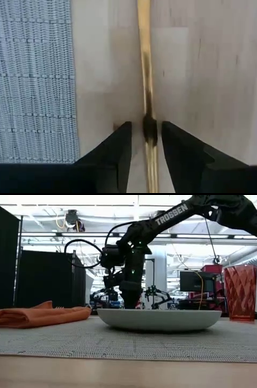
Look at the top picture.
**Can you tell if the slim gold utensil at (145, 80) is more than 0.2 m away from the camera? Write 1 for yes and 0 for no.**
0

